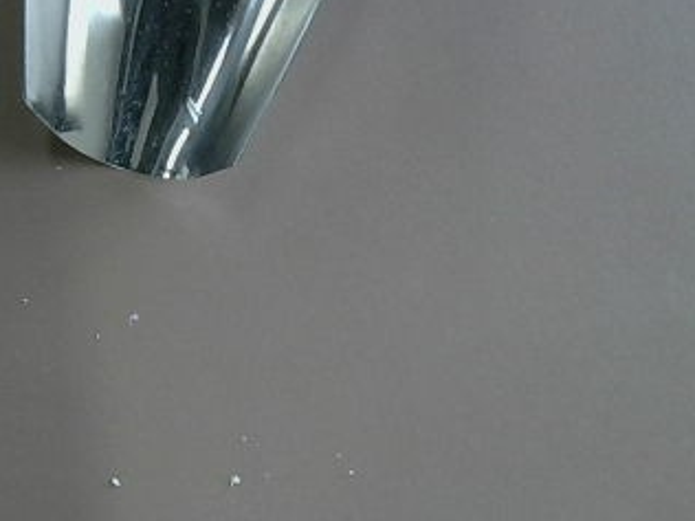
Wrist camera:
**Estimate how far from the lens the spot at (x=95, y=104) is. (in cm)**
30.4cm

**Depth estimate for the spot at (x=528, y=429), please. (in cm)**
34.1cm

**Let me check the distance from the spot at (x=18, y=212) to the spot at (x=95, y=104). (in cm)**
4.6cm

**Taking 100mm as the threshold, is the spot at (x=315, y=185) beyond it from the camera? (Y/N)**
Y

